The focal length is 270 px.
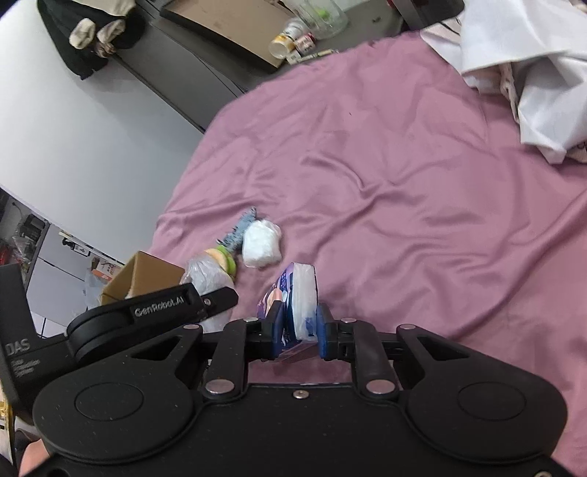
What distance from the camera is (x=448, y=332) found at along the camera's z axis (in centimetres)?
14.0

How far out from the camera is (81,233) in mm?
1080

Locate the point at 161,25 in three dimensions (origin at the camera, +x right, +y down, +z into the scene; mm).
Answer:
(-392, -611, 512)

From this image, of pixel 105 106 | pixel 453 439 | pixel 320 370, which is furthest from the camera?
pixel 105 106

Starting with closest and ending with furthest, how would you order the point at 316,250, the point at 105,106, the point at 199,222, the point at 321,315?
the point at 321,315
the point at 316,250
the point at 199,222
the point at 105,106

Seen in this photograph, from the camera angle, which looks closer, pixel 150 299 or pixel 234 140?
pixel 150 299

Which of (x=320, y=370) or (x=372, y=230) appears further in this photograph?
(x=372, y=230)

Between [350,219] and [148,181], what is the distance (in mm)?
1467

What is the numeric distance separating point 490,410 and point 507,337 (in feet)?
0.423

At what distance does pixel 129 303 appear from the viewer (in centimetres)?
11.1

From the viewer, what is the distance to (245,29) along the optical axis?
0.626 metres

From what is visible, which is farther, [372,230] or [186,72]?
[186,72]

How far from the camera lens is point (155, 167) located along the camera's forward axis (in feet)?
4.504

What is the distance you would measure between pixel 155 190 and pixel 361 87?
140.4 cm

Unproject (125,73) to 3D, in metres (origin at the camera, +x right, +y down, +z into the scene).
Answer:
(-0.999, -0.959, 1.097)

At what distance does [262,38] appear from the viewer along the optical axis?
642 mm

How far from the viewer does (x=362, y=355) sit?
7.2cm

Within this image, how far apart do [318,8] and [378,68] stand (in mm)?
442

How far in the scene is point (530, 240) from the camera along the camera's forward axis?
12.9 cm

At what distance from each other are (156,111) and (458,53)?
158.7cm

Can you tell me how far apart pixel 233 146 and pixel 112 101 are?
124.2cm

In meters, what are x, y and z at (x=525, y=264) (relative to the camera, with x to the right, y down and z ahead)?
(0.137, 0.014, 0.125)

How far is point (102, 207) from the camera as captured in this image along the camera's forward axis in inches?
45.33
